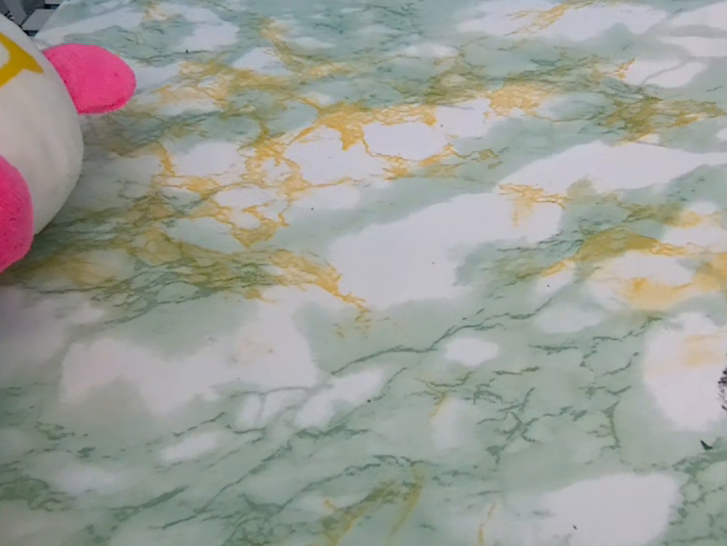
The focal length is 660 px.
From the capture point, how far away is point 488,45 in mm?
340

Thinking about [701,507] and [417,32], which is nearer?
[701,507]

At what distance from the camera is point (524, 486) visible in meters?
0.19

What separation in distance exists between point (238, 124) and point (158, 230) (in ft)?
0.22

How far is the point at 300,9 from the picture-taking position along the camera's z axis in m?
0.38

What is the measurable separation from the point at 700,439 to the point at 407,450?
0.295 ft

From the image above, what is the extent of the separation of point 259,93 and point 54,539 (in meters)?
0.20

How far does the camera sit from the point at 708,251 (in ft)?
0.77

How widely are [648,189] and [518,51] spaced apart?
0.11 meters

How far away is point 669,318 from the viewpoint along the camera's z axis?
0.715ft

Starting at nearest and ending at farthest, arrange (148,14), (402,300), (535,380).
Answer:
(535,380)
(402,300)
(148,14)

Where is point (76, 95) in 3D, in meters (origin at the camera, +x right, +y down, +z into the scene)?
(-0.109, -0.066, 0.283)

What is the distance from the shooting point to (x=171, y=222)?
0.923 ft

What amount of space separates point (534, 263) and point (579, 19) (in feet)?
0.57

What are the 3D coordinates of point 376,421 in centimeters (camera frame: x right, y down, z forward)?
(0.6, 4.4, 21.1)

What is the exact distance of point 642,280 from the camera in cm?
23.0

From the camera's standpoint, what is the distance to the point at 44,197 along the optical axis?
25.1 centimetres

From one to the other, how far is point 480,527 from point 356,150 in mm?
167

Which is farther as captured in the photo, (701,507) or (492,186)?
(492,186)

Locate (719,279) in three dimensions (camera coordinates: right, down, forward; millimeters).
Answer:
(133, 2, 225)

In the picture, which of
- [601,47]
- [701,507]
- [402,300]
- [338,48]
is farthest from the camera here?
[338,48]

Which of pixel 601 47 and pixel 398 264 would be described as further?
pixel 601 47

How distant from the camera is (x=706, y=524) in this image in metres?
0.17
